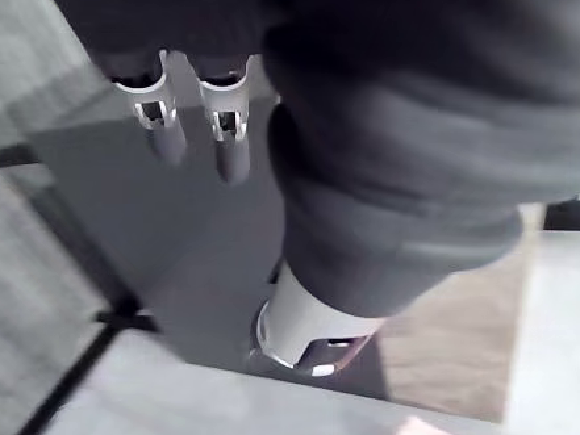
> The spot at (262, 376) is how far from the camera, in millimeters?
681
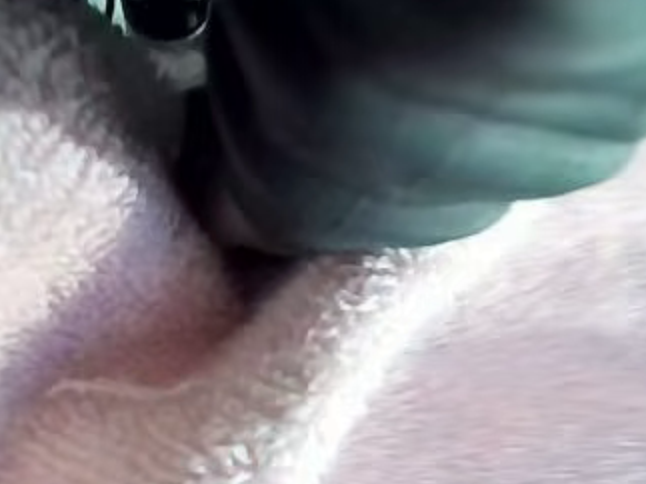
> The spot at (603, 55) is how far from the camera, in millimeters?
66
